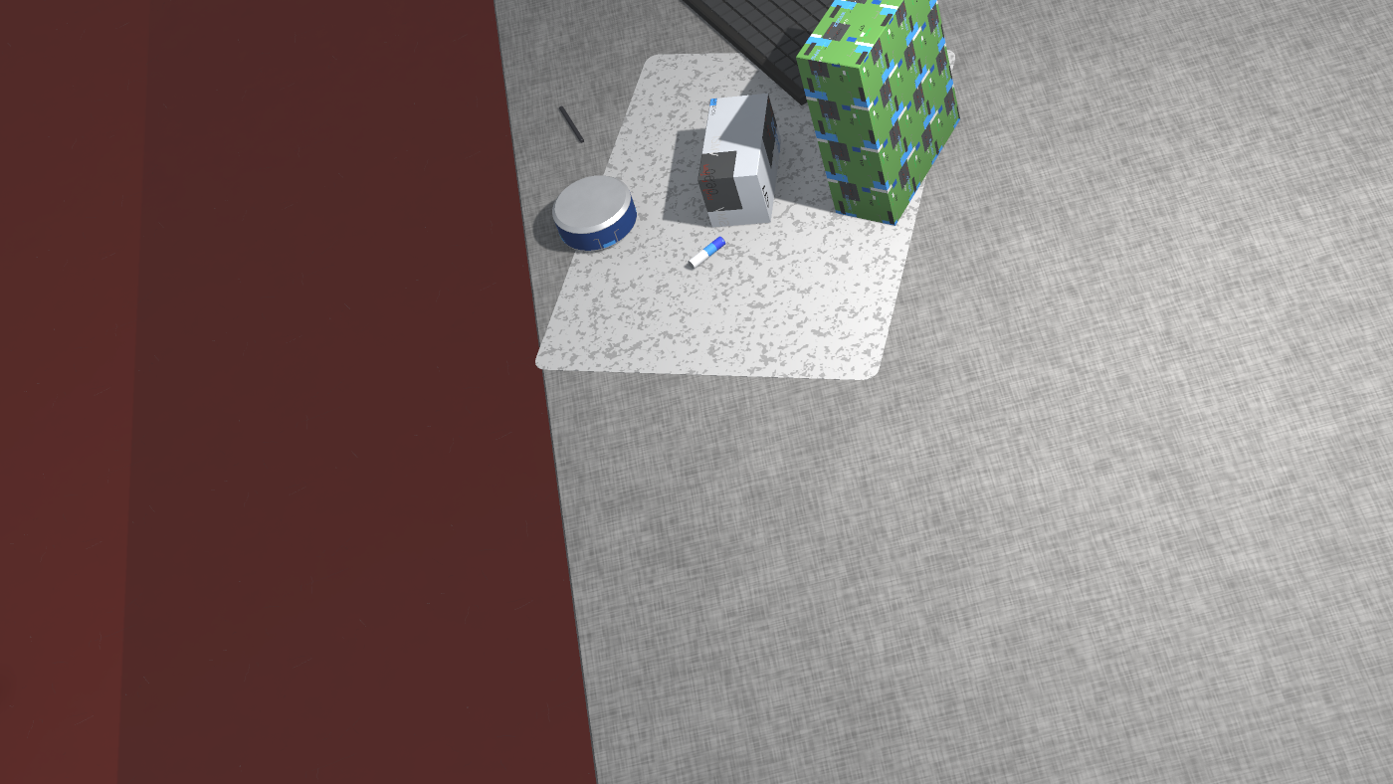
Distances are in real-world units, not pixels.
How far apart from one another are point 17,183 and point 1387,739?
3.098 m

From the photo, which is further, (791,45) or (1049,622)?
(791,45)

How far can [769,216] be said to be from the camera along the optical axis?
2.320 metres

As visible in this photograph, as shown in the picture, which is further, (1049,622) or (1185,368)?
(1185,368)

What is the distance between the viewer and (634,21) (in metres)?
2.596

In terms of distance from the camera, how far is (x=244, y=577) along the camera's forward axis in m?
3.423

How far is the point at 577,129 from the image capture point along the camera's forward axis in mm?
2488

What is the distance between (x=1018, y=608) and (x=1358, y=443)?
1.101 ft

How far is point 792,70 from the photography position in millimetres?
2449

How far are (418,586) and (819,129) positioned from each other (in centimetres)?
134.7

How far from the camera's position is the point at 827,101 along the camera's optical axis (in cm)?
218.4

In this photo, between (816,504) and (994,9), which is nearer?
(816,504)

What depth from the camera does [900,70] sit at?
7.238ft

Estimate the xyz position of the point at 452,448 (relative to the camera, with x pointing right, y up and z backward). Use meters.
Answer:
(-0.380, -0.087, -3.501)

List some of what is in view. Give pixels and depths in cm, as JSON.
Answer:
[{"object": "box", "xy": [879, 101], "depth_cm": 218.0}, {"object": "can", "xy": [594, 213], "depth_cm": 234.3}]

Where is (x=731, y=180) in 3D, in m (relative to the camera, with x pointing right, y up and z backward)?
(0.036, 0.215, -2.284)

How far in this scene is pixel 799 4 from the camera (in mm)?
2523

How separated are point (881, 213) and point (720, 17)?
39.4 cm
